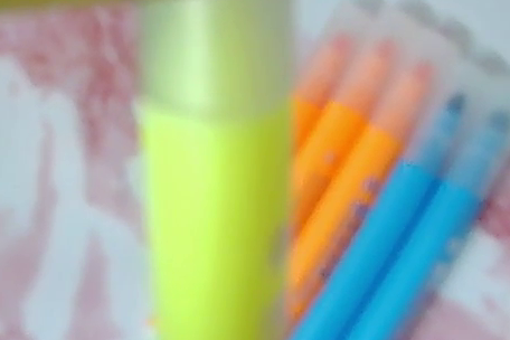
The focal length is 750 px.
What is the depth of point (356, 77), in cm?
23.4
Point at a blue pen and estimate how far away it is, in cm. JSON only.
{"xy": [440, 232], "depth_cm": 20.5}
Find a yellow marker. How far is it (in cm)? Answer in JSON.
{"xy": [216, 48], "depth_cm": 6.4}
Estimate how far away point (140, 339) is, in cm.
26.2
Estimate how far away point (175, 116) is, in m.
0.067
